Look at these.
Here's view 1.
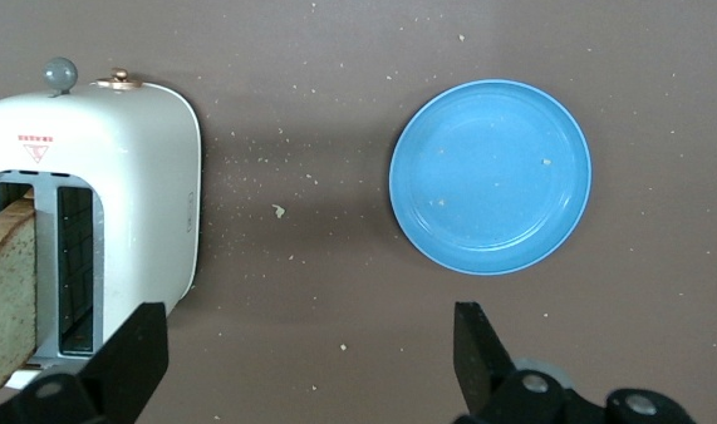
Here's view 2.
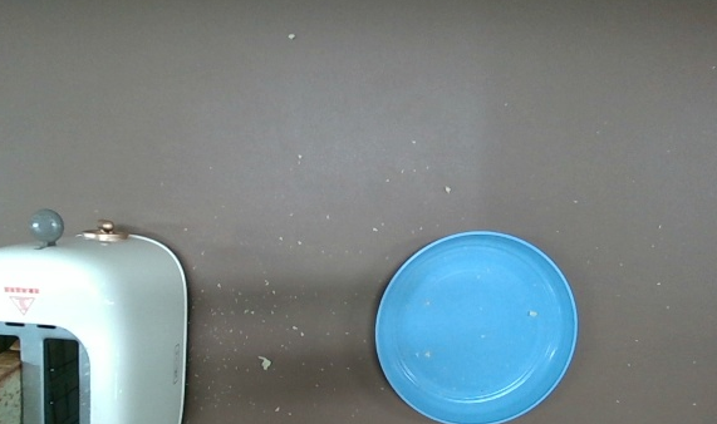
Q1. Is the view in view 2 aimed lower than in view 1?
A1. No

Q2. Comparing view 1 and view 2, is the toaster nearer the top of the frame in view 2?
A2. No

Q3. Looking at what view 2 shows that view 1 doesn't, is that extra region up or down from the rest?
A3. Up

